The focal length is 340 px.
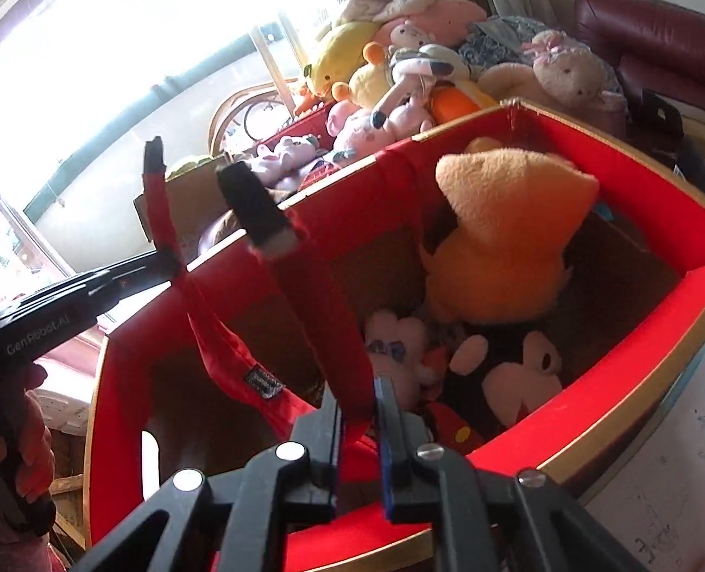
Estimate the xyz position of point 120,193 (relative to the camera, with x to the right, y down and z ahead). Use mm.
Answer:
(-1726, -711, 1970)

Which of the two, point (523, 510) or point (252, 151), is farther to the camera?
point (252, 151)

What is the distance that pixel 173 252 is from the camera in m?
0.172

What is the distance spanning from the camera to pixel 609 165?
192mm

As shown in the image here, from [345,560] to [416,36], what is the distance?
102.3cm

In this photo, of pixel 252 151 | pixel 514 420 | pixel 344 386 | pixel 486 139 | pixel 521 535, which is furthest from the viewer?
pixel 252 151

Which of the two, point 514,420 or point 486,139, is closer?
point 514,420

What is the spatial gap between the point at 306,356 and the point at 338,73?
78.3 cm

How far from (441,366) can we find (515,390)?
0.108m

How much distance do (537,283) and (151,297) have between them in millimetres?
342

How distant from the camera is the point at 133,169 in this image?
1921 millimetres

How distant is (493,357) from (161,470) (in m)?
0.322

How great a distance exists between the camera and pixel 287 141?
857 millimetres

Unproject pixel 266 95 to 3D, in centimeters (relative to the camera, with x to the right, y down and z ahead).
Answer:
(-35.3, -78.5, 117.1)

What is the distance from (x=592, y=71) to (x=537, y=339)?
0.580 meters

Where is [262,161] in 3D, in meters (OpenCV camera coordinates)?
(-0.243, -0.337, 0.835)

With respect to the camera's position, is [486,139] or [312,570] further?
[486,139]

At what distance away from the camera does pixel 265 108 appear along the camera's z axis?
3.997 ft

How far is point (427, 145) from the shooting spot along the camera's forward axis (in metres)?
0.265

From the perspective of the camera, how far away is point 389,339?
0.348 m

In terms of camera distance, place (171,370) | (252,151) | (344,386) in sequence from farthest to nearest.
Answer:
(252,151) > (171,370) > (344,386)

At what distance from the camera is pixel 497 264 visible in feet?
0.784

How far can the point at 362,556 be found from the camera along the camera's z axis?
91 millimetres
